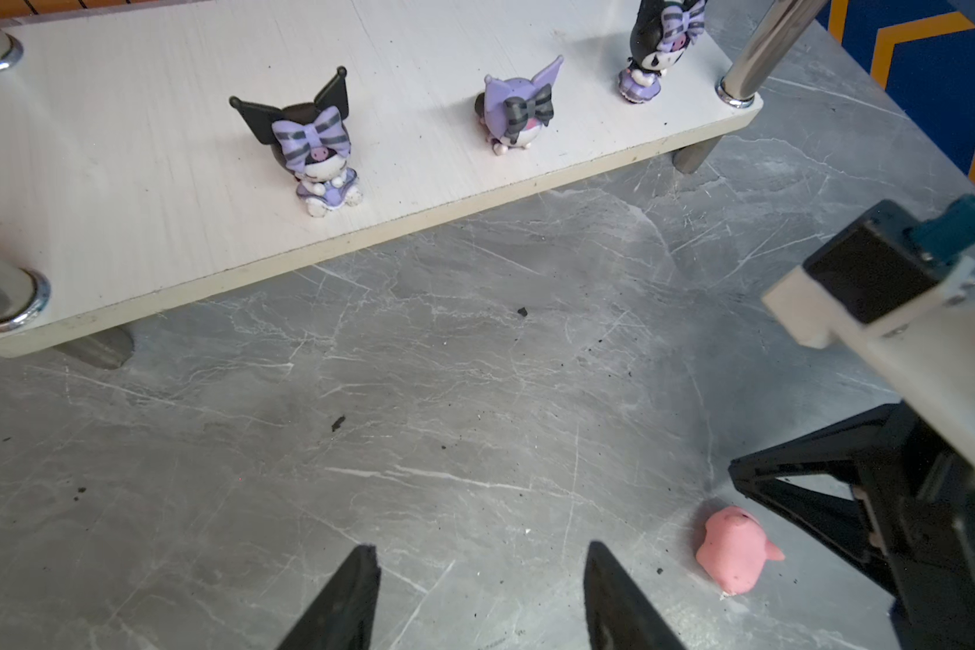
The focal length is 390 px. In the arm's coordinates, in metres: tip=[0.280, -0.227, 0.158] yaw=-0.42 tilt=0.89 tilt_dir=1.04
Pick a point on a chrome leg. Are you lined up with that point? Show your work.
Chrome leg: at (104, 350)
Where the gripper would land, going straight down: (441, 543)
Gap right in the image ≈ -0.198 m
Gap up in the image ≈ 0.097 m
Image right, in the arm's axes = (cos(yaw), sin(yaw)) = (cos(-0.42), sin(-0.42)) = (0.913, -0.408)
Image up, in the arm's axes = (-sin(yaw), cos(yaw)) = (0.408, 0.913)
Move = gap right × image right + gap up × image up = -0.198 × (0.913, -0.408) + 0.097 × (0.408, 0.913) = (-0.141, 0.169) m
Goal = tip + move = (0.280, -0.227) + (-0.141, 0.169) = (0.139, -0.058) m
Length of the move = √((-0.141)² + 0.169²) = 0.220 m
Lined up (within 0.02 m)? 0.220 ≥ 0.02, so no
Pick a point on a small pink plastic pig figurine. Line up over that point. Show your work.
Small pink plastic pig figurine: at (736, 549)
Where the gripper would land, going straight down: (441, 543)
Gap right in the image ≈ 0.166 m
Gap up in the image ≈ -0.005 m
Image right, in the arm's axes = (cos(yaw), sin(yaw)) = (cos(-0.42), sin(-0.42)) = (0.913, -0.408)
Image up, in the arm's axes = (-sin(yaw), cos(yaw)) = (0.408, 0.913)
Move = gap right × image right + gap up × image up = 0.166 × (0.913, -0.408) + (-0.005) × (0.408, 0.913) = (0.150, -0.072) m
Goal = tip + move = (0.280, -0.227) + (0.150, -0.072) = (0.430, -0.299) m
Length of the move = √(0.150² + (-0.072)²) = 0.166 m
Lined up before the move (within 0.02 m)? 0.166 ≥ 0.02, so no
